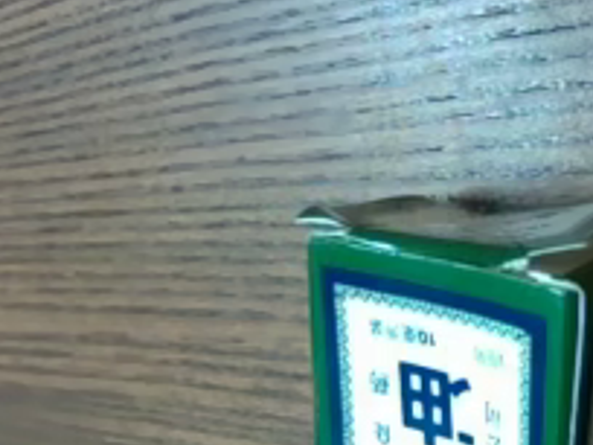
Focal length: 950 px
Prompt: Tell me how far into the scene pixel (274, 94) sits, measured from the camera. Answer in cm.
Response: 13.2cm

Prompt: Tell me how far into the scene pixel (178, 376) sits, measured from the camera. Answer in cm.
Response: 15.6cm

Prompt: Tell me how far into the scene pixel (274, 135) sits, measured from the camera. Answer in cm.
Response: 13.3cm

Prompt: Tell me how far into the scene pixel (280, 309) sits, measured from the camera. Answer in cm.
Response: 13.7cm

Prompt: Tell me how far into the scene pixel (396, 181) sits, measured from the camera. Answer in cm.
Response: 11.8cm

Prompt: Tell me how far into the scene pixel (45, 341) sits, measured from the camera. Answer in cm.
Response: 18.2cm

